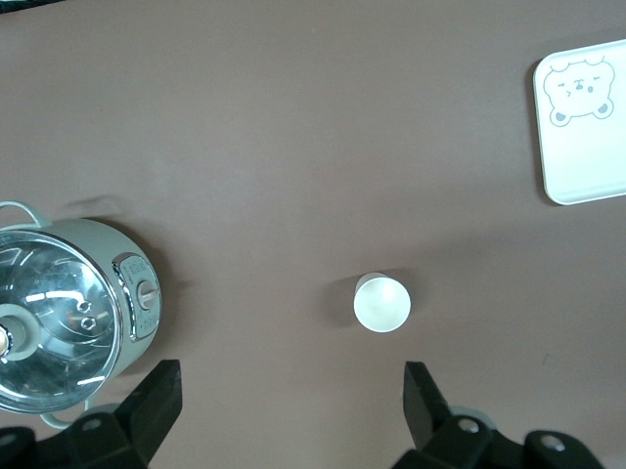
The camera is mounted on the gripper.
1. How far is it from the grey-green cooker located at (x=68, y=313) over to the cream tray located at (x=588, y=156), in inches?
about 31.2 in
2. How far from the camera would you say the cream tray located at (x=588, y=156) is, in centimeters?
about 56.5 cm
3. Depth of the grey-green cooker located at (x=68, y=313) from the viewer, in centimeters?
about 53.1 cm
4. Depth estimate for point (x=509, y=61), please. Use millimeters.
about 554 mm
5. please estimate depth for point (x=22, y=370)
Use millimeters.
about 497 mm
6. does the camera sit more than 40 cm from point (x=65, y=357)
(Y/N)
Y
